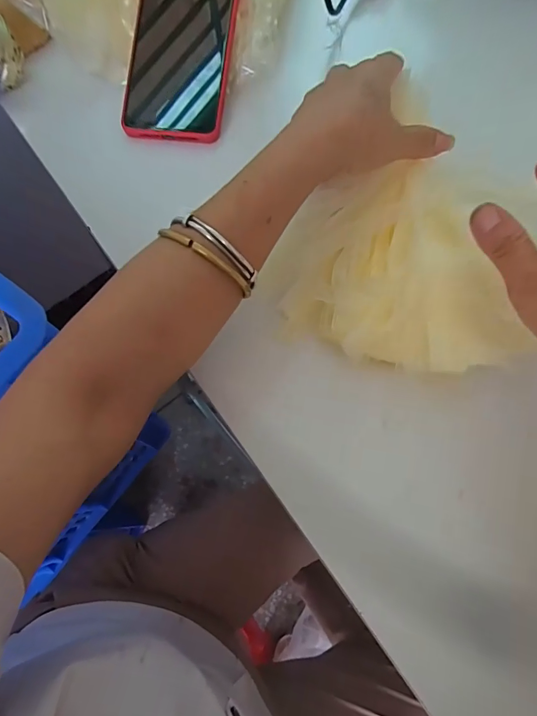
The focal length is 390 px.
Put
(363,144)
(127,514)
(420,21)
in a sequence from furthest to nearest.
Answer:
1. (127,514)
2. (420,21)
3. (363,144)

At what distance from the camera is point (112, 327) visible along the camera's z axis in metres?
0.194

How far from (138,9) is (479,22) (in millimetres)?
392

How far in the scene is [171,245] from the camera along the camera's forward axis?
21.0cm

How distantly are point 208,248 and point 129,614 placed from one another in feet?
1.101

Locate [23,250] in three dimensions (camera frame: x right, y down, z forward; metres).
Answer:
(-0.545, -0.232, 0.846)

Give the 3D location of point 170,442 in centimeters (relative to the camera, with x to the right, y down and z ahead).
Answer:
(-26.4, 22.7, 99.6)

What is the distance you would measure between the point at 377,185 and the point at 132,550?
414 millimetres

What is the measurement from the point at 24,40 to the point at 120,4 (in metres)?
0.112

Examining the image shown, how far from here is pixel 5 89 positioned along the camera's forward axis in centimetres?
37.9

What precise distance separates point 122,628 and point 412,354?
0.338m

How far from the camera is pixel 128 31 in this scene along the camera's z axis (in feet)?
1.245

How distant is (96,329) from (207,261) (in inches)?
2.65

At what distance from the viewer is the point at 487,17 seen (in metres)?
0.515

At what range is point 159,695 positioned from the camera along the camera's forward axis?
0.174 meters

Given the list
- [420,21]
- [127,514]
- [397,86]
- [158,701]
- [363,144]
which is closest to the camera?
[158,701]

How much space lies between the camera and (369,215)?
288 millimetres

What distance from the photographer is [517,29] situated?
1.701 feet

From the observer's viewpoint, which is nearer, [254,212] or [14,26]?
[254,212]

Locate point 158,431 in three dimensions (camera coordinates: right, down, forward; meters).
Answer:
(-0.172, 0.117, 0.583)

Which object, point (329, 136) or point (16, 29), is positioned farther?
point (16, 29)

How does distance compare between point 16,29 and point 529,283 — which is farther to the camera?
point 16,29

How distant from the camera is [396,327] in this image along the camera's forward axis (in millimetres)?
265
